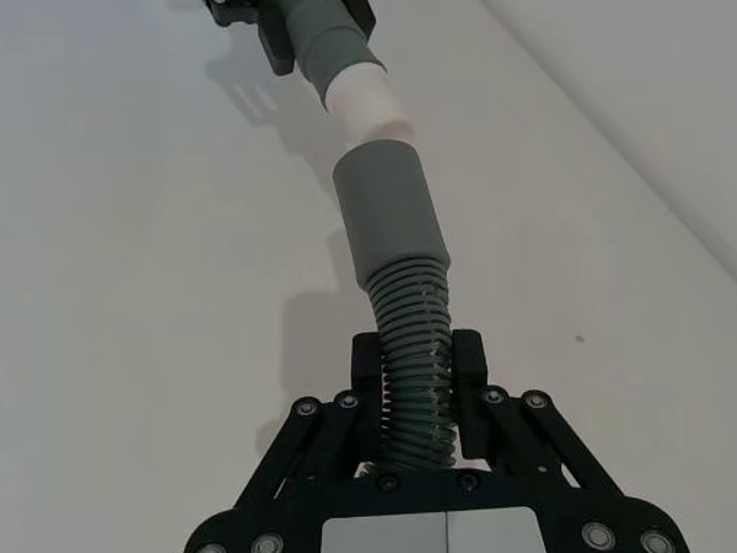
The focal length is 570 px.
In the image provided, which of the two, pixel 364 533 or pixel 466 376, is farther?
pixel 466 376

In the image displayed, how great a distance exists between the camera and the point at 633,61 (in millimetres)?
425

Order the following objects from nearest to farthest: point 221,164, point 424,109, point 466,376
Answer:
point 466,376 < point 221,164 < point 424,109

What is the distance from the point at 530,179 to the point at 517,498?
30.1 centimetres

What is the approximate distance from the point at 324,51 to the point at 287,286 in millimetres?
137

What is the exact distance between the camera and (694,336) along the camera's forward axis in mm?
334

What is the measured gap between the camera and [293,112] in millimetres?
370

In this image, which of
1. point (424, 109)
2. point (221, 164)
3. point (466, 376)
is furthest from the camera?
point (424, 109)

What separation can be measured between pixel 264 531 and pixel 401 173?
0.360 feet

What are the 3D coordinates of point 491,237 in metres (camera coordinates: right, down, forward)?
(0.075, -0.024, 0.345)

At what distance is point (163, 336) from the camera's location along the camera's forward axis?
0.893 feet

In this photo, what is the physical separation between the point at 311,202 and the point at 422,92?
136 millimetres

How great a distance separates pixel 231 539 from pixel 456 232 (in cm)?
25.8

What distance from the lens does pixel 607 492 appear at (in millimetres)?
111

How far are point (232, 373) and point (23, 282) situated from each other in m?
0.108

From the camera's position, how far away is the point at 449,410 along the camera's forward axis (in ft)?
0.506

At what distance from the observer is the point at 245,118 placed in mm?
359

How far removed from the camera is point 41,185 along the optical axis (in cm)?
30.5

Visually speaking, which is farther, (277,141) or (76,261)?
(277,141)

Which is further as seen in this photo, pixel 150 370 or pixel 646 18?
pixel 646 18

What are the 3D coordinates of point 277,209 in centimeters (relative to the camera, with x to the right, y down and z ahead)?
(-5.1, -3.7, 32.5)

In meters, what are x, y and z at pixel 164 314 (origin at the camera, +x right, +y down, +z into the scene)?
(-0.098, 0.018, 0.278)

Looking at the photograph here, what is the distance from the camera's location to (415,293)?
164 millimetres
